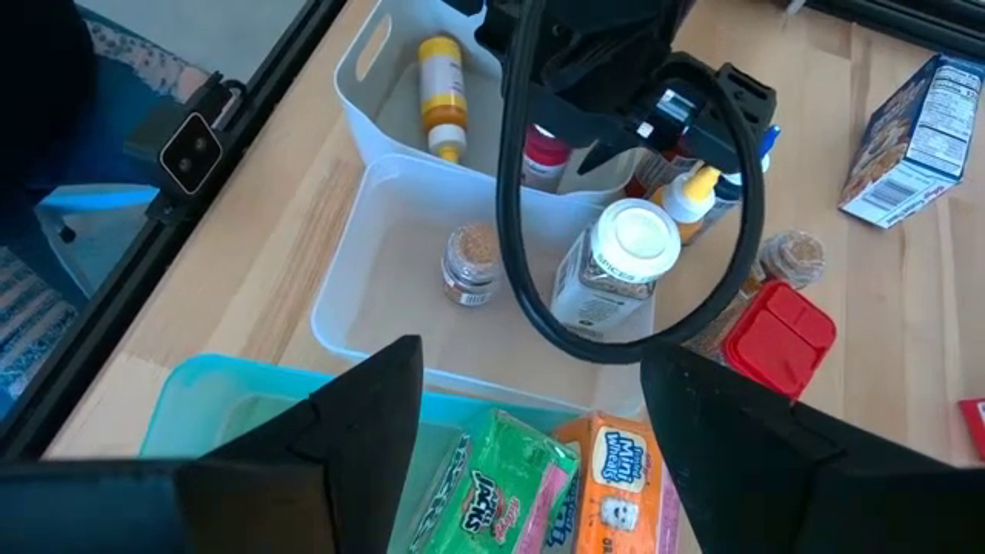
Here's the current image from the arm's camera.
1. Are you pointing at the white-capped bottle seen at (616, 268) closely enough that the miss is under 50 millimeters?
nope
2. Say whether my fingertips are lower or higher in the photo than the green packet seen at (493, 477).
higher
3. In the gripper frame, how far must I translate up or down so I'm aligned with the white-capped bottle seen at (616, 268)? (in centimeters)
down 3.0 centimeters
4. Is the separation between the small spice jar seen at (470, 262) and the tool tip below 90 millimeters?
nope
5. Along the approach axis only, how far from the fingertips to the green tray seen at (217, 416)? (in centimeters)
14.6 centimeters
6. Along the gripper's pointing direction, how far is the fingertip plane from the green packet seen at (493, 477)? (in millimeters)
52 millimeters
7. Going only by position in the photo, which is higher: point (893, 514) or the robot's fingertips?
the robot's fingertips
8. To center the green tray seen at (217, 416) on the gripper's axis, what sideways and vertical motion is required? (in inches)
left 6.7 inches, then down 4.9 inches
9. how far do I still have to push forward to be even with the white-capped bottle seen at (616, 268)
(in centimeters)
14.1 centimeters
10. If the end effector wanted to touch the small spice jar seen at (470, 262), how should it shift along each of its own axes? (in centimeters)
left 2.2 centimeters, then down 4.1 centimeters, then forward 18.0 centimeters
